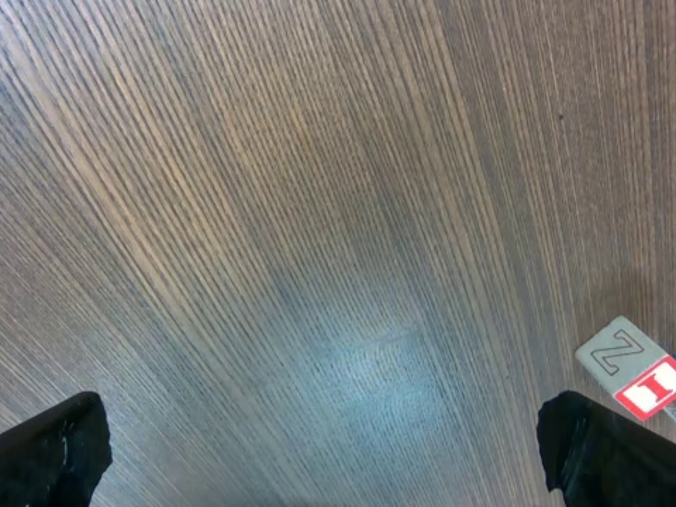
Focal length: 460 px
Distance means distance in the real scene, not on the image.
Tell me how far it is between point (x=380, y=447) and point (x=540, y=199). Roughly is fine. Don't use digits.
Fifteen centimetres
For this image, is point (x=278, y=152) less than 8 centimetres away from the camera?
No
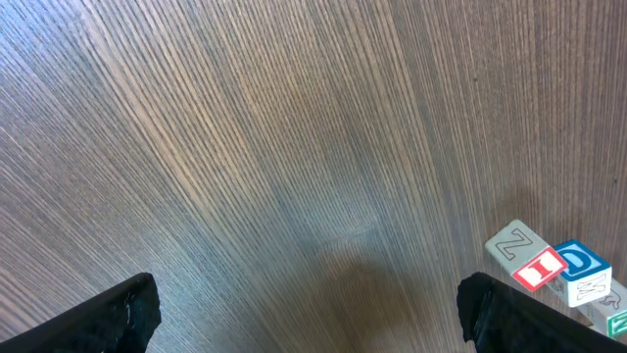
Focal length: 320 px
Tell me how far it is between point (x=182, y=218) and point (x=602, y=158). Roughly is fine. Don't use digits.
Twenty-seven centimetres
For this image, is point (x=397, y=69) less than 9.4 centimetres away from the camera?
No
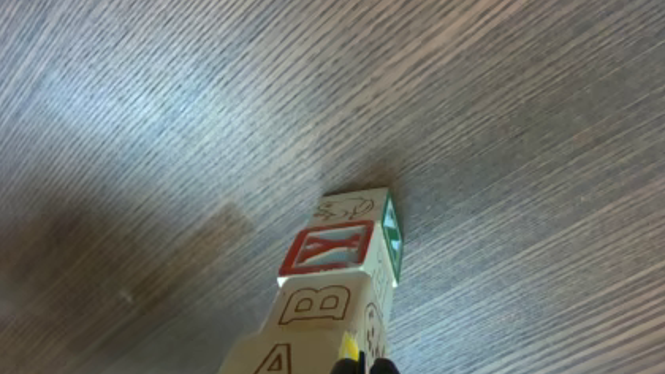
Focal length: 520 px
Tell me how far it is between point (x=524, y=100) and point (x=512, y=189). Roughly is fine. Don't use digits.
Four centimetres
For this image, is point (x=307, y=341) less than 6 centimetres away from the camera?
No
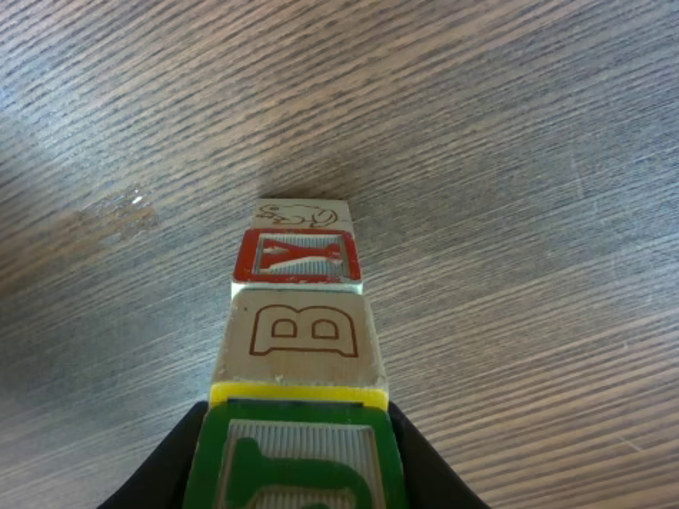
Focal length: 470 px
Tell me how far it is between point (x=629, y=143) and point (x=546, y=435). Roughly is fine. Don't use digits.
Thirteen centimetres
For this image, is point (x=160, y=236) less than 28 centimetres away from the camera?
Yes
